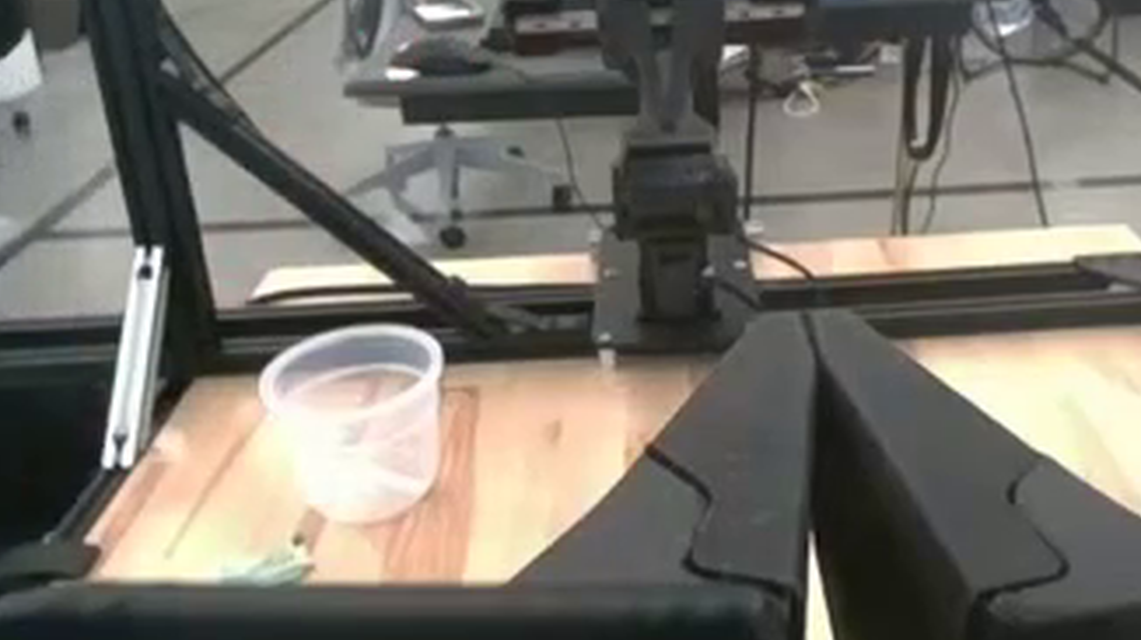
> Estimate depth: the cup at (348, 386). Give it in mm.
707 mm
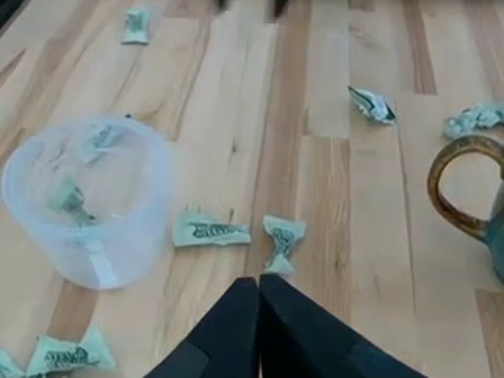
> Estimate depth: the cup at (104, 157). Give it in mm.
371 mm
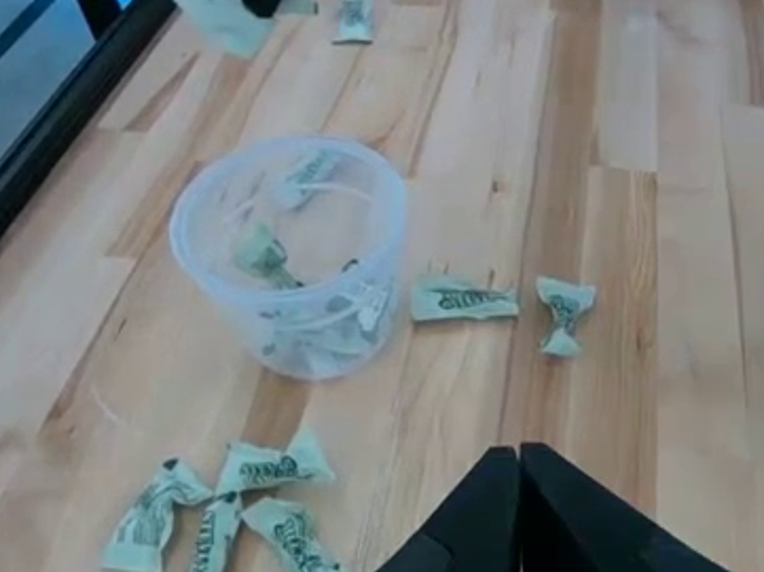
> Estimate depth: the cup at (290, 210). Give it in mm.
361 mm
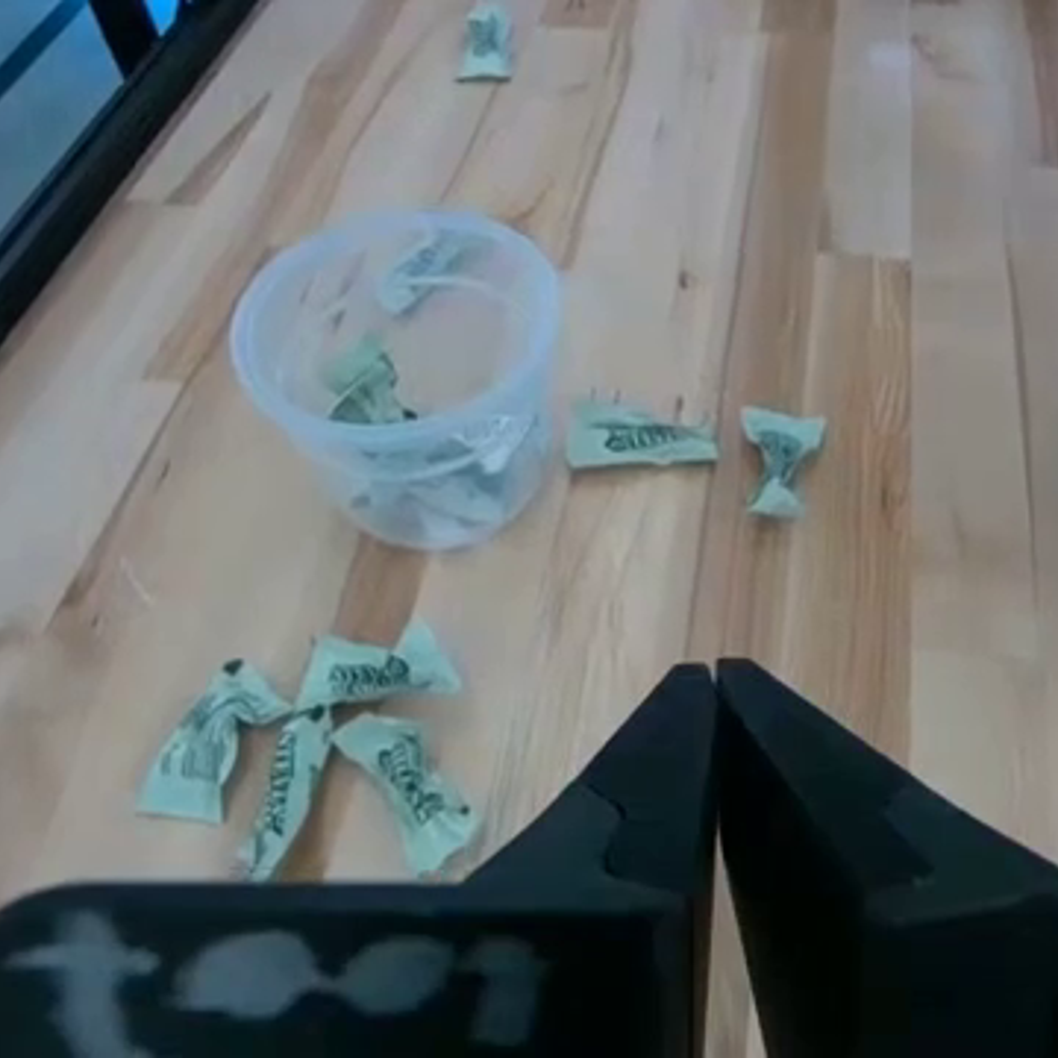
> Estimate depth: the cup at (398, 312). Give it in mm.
352 mm
